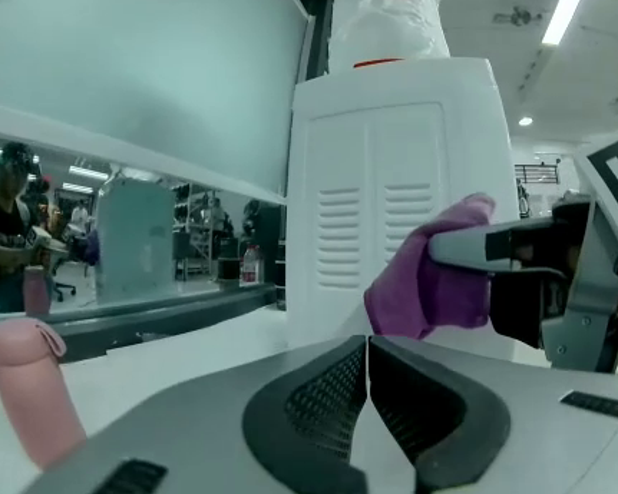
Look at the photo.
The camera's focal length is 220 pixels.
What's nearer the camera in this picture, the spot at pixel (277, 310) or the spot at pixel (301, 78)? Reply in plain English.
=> Out of the spot at pixel (277, 310) and the spot at pixel (301, 78), closest to the camera is the spot at pixel (277, 310).
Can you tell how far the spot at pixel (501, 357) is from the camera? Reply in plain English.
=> The image puts the spot at pixel (501, 357) at a depth of 156 millimeters.
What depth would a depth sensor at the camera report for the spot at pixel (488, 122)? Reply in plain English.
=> The distance between the camera and the spot at pixel (488, 122) comes out to 158 millimeters.
